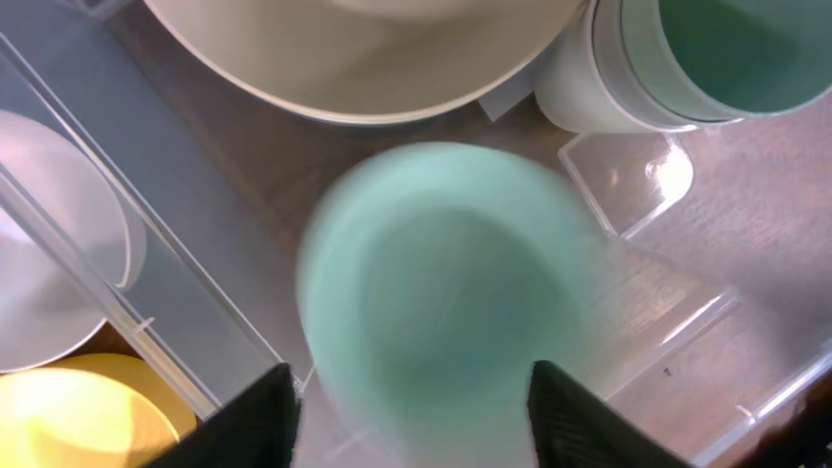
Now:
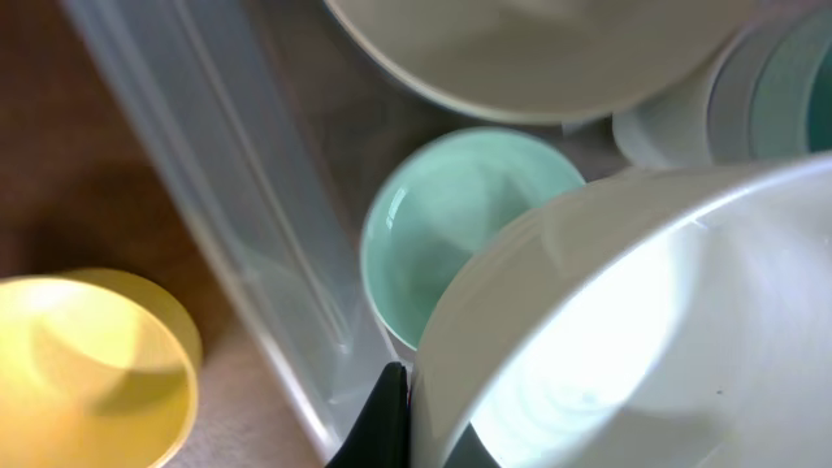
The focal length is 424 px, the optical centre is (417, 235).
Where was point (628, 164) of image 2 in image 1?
[573, 134]
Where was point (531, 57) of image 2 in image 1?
[421, 59]
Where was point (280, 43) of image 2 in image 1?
[195, 115]
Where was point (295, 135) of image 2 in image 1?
[232, 196]
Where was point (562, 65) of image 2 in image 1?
[452, 57]
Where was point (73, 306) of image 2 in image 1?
[60, 414]
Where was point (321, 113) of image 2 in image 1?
[251, 168]
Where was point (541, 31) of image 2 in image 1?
[426, 33]
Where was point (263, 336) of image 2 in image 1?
hidden
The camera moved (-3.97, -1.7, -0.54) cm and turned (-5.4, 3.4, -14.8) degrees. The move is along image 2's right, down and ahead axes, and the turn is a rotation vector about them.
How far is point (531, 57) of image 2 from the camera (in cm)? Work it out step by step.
Same point in image 1: (421, 59)
Lens distortion: small
With the camera's turn undone = (421, 59) rotated by (5.4, -3.4, 14.8) degrees = (448, 15)
Parallax in x = 448 − 531 = -83 px
Pixels from centre = 448 − 417 = 31 px
Depth = (focal length × move right − pixels from centre × move ahead) ÷ parallax = (424 × (-3.97) − 31 × (-0.54)) ÷ (-83) = (-1683.28 − (-16.74)) ÷ (-83) = -1666.54 ÷ (-83) = 20.1 cm
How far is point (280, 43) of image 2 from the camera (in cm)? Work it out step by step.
Same point in image 1: (195, 115)
Lens distortion: small
With the camera's turn undone = (195, 115) rotated by (5.4, -3.4, 14.8) degrees = (199, 5)
Parallax in x = 199 − 280 = -81 px
Pixels from centre = 199 − 417 = -218 px
Depth = (focal length × move right − pixels from centre × move ahead) ÷ parallax = (424 × (-3.97) − (-218) × (-0.54)) ÷ (-81) = (-1683.28 − 117.72) ÷ (-81) = -1801 ÷ (-81) = 22.2 cm
